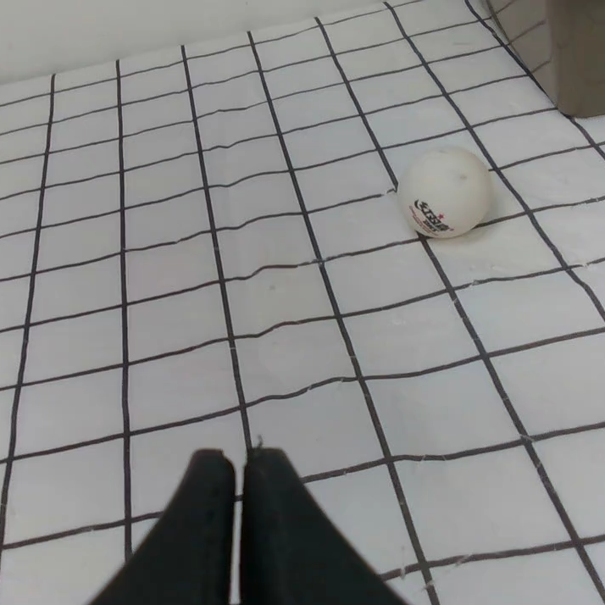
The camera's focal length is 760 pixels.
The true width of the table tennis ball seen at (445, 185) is four centimetres.
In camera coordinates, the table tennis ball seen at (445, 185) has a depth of thirty-two centimetres.
